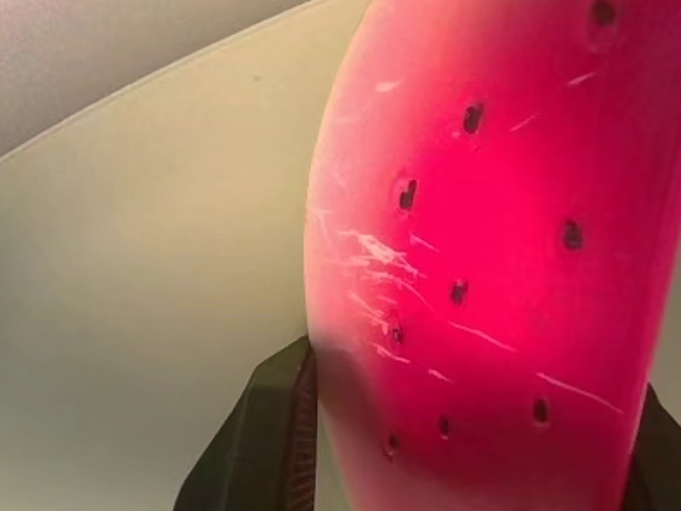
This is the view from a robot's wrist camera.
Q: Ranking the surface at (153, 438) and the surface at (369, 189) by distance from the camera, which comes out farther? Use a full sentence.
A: From the camera's viewpoint, the farther of the surface at (153, 438) and the surface at (369, 189) is the surface at (153, 438).
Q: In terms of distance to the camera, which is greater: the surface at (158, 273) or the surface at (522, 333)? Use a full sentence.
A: Of the surface at (158, 273) and the surface at (522, 333), the camera is farther from the surface at (158, 273).
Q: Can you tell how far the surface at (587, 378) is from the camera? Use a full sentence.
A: The camera sees the surface at (587, 378) at a depth of 7.6 cm.
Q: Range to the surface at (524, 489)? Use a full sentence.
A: Looking through the camera, the surface at (524, 489) is about 8.7 cm away.
